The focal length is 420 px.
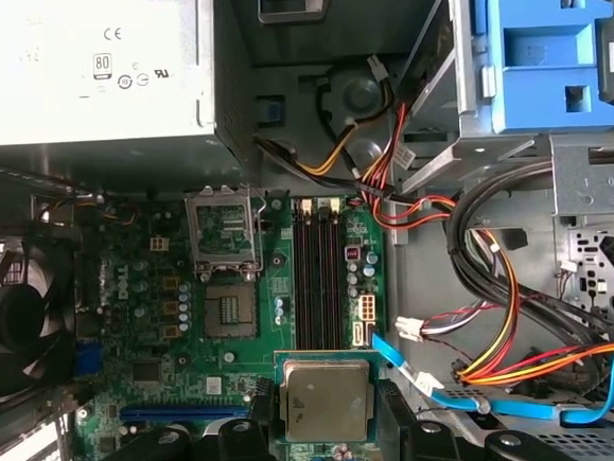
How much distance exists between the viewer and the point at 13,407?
0.732ft

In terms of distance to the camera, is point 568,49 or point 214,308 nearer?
point 568,49

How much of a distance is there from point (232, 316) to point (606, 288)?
0.268 meters

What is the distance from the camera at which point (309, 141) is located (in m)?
0.338

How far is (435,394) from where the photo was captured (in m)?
0.266

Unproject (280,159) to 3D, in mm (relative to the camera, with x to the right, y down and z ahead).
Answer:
(-20, -53, 312)

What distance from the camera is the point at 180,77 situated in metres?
0.186

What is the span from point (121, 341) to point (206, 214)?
119 mm

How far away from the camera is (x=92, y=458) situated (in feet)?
1.042

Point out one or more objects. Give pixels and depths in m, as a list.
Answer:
- blue drive cage (543,52): 0.177 m
- black fan (5,326): 0.213 m
- bare cpu socket (232,311): 0.320 m

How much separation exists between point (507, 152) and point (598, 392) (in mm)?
217

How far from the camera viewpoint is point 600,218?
299mm

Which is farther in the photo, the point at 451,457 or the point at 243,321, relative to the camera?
the point at 243,321

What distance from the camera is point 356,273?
1.044 feet

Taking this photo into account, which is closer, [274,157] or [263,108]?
[274,157]

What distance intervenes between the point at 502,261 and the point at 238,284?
18.6 cm

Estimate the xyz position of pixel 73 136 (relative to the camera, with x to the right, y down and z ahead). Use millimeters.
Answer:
(-105, -43, 186)

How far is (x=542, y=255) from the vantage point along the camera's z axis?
1.098 feet
